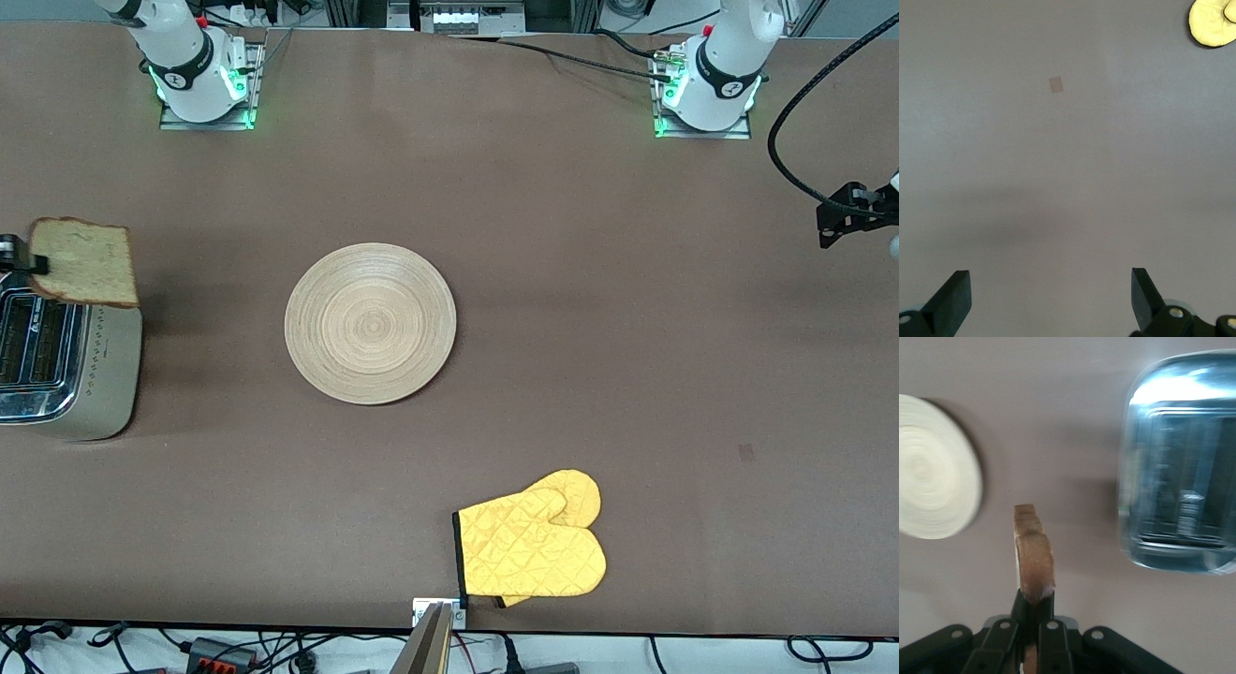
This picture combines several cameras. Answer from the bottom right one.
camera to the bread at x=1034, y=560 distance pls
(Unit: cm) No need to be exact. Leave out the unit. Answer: 14
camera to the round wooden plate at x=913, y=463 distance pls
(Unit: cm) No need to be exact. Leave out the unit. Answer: 57
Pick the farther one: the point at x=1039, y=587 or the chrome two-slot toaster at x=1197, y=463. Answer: chrome two-slot toaster at x=1197, y=463
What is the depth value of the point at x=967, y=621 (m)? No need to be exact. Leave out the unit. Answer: 0.73
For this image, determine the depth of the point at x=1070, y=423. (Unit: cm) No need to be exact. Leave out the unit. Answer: 48
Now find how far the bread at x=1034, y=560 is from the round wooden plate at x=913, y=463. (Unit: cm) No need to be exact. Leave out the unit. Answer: 54
